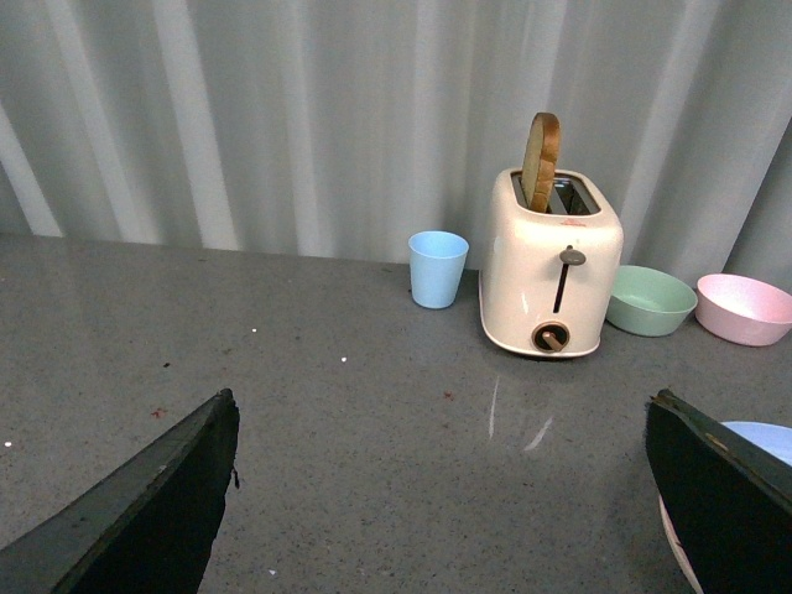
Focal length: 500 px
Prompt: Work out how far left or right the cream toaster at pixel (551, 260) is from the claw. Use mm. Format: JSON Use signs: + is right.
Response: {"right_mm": 146}

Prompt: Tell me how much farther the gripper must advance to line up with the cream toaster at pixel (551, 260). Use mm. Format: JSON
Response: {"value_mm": 368}

